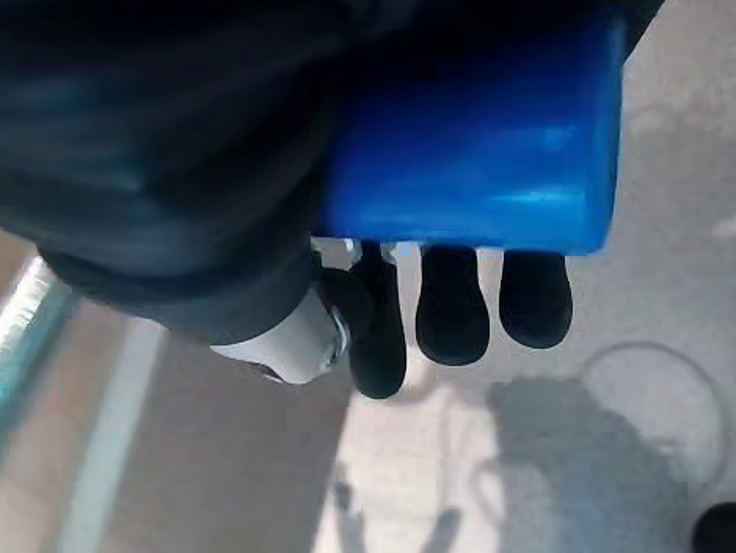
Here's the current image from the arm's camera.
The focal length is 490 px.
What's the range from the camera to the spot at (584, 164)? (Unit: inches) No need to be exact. 3
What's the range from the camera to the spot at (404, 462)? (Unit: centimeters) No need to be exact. 42
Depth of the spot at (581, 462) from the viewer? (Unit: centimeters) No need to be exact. 38
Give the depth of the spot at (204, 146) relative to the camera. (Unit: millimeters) 64
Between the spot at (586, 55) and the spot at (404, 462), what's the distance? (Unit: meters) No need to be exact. 0.40
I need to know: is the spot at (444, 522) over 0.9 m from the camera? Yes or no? no
